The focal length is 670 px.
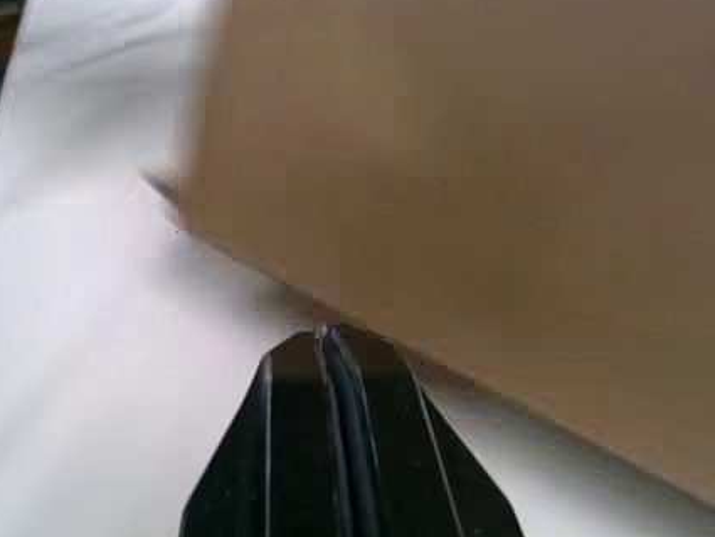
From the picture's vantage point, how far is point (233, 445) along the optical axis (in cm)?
6.7

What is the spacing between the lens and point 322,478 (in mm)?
61

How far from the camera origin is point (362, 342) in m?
0.083

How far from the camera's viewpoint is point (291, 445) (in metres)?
0.064

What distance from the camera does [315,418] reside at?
67 millimetres
